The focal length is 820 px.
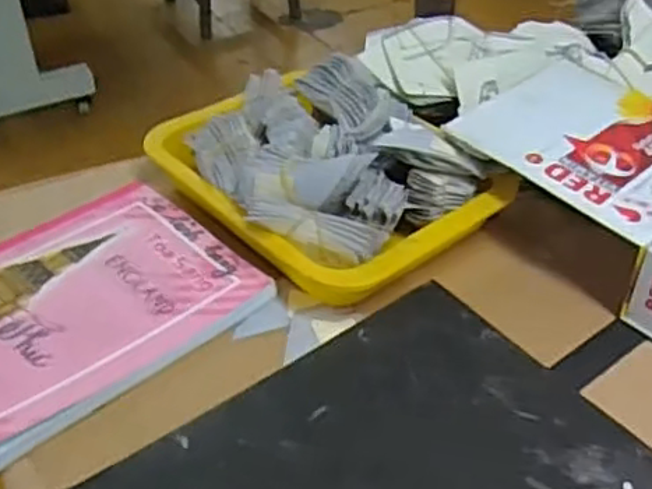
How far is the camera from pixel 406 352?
0.51 metres

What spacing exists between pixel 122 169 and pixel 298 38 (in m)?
1.82

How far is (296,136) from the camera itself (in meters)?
0.62

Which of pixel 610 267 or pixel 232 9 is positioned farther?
pixel 232 9

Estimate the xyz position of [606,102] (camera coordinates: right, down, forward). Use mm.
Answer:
(213, -107, 622)

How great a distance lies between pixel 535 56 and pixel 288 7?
181.8 cm

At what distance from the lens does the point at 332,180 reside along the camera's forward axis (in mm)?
549

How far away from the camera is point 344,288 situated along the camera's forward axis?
0.54 meters

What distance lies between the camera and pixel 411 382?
491mm

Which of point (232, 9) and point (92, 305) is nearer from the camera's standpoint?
point (92, 305)

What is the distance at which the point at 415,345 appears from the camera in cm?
51.0

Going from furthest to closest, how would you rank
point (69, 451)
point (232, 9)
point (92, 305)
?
point (232, 9) > point (92, 305) > point (69, 451)

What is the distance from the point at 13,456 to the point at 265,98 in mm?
334

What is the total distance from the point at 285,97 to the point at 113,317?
0.23 meters

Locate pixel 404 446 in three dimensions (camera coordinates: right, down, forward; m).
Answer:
(0.043, 0.112, 0.455)

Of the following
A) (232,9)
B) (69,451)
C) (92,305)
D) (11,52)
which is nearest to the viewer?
(69,451)

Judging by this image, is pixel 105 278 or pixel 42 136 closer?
pixel 105 278

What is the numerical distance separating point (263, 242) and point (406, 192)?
11.5 cm

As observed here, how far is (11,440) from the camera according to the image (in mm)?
463

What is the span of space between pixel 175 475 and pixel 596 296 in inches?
12.73

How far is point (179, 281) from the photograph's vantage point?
0.56 m

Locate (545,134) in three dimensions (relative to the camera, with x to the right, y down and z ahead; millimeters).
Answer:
(157, -79, 589)

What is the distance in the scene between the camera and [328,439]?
457 millimetres
